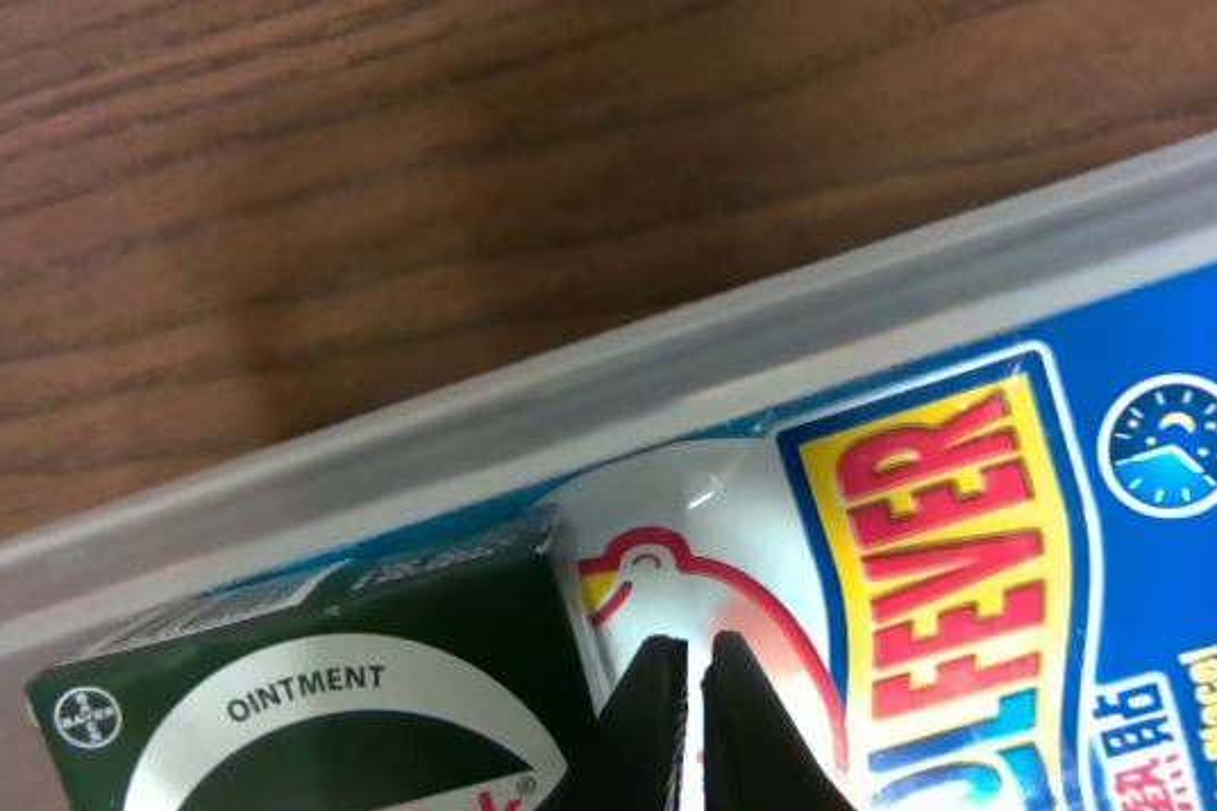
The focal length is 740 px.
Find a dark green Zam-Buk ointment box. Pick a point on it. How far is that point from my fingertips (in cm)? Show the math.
Where the fingertips would meet: at (670, 671), depth ≈ 9.5 cm
Dark green Zam-Buk ointment box: at (357, 684), depth ≈ 9.2 cm
Ahead = object depth − fingertip depth = 9.2 − 9.5 = -0.3 cm
Right of the fingertips ≈ -3.9 cm
Down from the fingertips ≈ 0.1 cm
Straight-line distance = √(ahead² + right² + down²) = √((-0.3)² + (-3.9)² + 0.1²) = 3.9 cm
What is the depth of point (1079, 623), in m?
0.106
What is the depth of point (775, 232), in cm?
13.2
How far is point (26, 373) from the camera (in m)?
0.138
